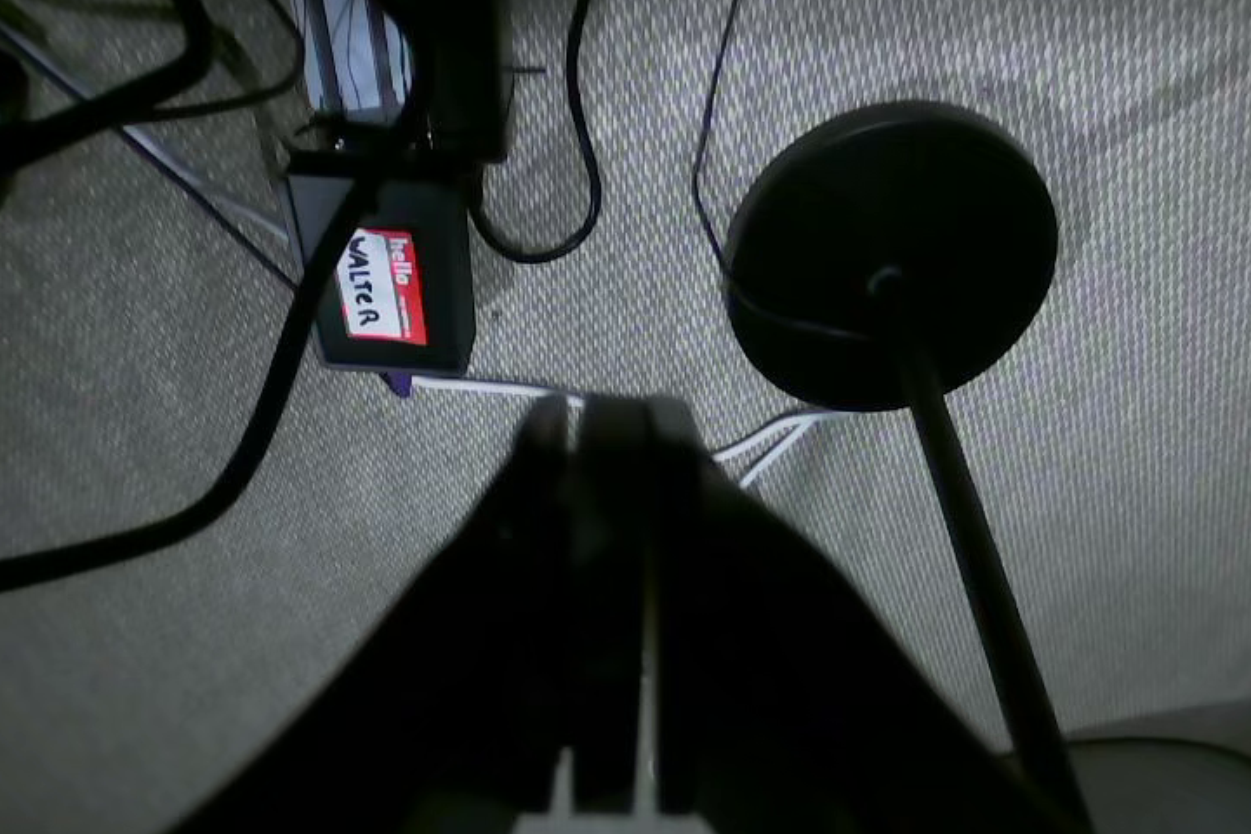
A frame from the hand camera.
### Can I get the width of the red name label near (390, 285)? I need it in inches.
2.1 in

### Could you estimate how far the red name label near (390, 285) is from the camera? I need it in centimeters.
57.0 cm

